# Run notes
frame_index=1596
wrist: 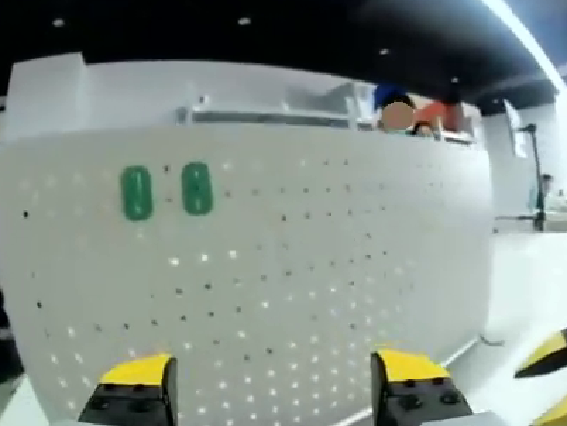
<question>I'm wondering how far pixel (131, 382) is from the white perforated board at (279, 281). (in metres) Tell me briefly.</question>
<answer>My estimate is 0.207 meters.</answer>
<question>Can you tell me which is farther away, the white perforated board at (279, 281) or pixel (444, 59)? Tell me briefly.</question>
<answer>Probably pixel (444, 59).</answer>
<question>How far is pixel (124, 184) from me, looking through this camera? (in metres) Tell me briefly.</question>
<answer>0.218 meters, roughly.</answer>
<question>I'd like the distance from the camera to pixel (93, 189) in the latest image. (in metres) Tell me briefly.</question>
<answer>It's about 0.206 meters away.</answer>
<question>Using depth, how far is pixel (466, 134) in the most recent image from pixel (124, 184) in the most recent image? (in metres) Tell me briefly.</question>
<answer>Around 4.722 meters, point to point.</answer>
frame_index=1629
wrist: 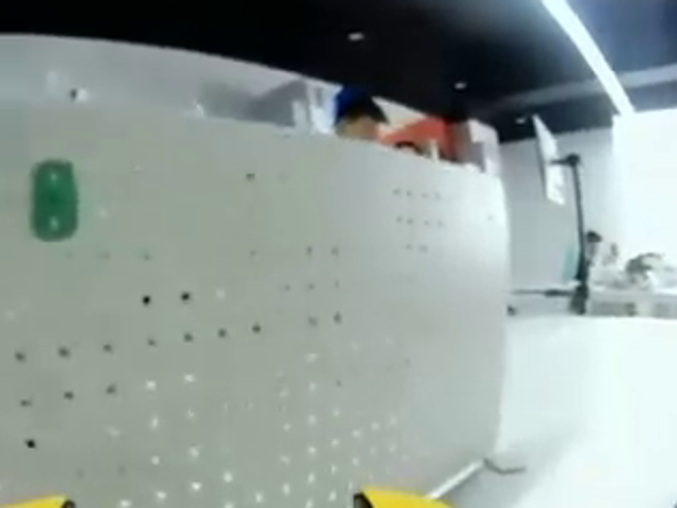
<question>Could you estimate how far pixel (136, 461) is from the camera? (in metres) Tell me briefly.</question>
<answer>0.235 meters or so.</answer>
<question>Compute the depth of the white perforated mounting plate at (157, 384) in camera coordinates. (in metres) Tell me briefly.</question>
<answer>0.248 meters.</answer>
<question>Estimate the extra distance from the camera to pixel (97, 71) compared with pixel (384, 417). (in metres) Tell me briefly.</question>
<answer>By about 1.980 meters.</answer>
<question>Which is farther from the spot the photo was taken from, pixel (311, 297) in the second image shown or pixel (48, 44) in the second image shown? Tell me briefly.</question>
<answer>Pixel (48, 44) in the second image shown, by depth.</answer>
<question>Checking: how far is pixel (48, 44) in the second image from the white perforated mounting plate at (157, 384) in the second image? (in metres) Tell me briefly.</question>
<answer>About 2.850 meters apart.</answer>
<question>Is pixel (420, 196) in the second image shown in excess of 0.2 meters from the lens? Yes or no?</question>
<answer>yes</answer>
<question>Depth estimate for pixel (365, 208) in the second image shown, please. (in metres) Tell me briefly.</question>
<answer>The camera is 0.378 meters from pixel (365, 208) in the second image shown.</answer>
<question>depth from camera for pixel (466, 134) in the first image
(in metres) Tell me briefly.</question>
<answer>I'd say 3.785 meters.</answer>
